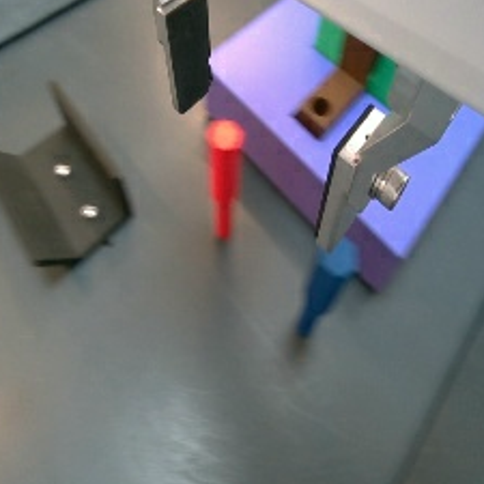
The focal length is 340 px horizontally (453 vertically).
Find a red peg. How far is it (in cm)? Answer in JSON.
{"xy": [224, 138], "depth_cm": 23.4}
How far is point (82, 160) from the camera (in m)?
0.343
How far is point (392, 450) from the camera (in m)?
0.250
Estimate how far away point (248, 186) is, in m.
0.343
